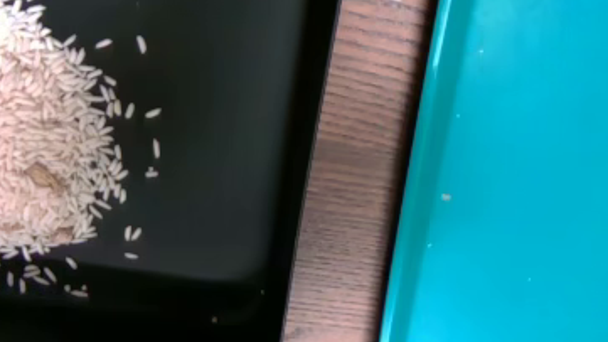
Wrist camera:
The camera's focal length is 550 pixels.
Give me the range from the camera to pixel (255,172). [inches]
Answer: 9.1
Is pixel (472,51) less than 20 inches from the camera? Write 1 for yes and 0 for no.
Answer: 1
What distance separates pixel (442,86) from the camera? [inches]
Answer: 8.6
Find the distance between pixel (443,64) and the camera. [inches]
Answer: 8.4
